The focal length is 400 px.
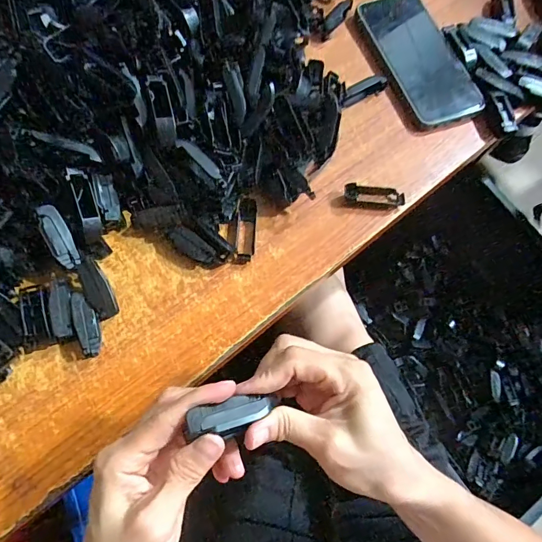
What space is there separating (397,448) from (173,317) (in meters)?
0.189

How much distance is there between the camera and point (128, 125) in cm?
31.4

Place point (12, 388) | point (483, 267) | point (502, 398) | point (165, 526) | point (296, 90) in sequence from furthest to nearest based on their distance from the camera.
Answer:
point (483, 267) > point (502, 398) > point (296, 90) > point (12, 388) > point (165, 526)

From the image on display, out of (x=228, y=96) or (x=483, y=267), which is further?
(x=483, y=267)

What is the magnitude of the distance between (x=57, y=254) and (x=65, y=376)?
9.1 cm

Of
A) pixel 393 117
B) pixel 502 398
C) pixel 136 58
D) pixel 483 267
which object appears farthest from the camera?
pixel 483 267

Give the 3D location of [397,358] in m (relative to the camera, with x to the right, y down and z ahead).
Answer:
(0.234, 0.164, 0.741)

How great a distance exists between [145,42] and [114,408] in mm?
291

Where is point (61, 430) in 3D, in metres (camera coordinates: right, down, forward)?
(-0.151, 0.115, 0.282)

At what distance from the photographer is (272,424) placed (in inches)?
8.85

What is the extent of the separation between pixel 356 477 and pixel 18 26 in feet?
1.289

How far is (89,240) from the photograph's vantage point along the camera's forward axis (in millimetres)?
307

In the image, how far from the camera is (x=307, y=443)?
22.1 centimetres

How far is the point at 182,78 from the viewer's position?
335 mm

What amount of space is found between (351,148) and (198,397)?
286 millimetres

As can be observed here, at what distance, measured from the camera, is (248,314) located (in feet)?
1.076

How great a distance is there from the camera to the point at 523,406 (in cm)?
65.6

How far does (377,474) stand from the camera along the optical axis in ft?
0.710

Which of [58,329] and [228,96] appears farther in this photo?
[228,96]

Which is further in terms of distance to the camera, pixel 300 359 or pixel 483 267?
pixel 483 267

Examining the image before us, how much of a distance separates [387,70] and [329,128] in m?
0.119

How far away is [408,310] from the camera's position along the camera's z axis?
774 mm

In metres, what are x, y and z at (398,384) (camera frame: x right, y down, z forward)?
(0.131, 0.117, 0.409)
